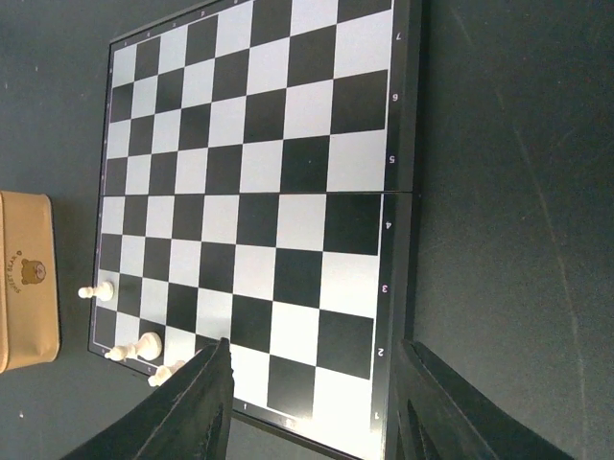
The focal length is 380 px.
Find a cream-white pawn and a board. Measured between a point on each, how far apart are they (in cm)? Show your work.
Cream-white pawn: at (148, 347), depth ≈ 26.7 cm
Board: at (256, 176), depth ≈ 23.3 cm
Difference in the image plane ≈ 14.3 cm
Depth difference = 26.7 − 23.3 = 3.4 cm
Distance = √(difference in the image plane² + depth difference²) = √(14.3² + 3.4²) = 14.7 cm
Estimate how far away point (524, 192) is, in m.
0.169
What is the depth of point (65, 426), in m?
0.371
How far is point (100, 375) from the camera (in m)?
0.342
